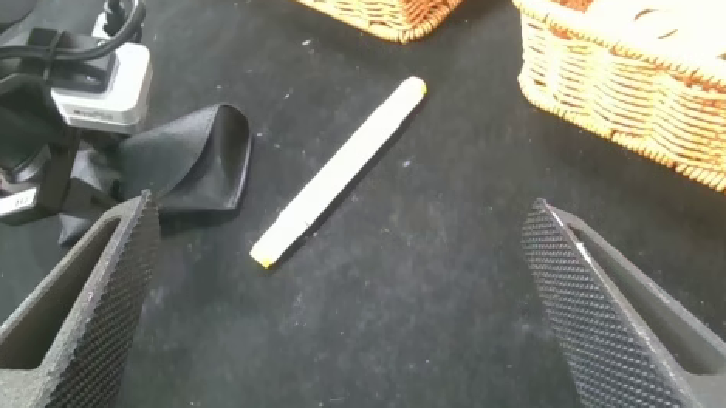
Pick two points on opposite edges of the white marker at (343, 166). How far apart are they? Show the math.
Real span ≈ 15.2 cm
Opposite edges: (258, 260), (421, 82)
Apparent span = √((421 − 258)² + (260 − 82)²) = 241 px
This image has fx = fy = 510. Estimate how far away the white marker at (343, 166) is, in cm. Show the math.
Distance from the camera = focal length × real span / apparent span = 510 × 15.2 / 241 = 32.2 cm
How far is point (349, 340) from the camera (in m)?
0.265
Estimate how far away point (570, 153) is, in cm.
26.2
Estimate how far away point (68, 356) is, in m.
0.083
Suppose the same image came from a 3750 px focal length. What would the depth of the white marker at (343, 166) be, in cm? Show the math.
Distance from the camera = focal length × real span / apparent span = 3750 × 15.2 / 241 = 236.5 cm
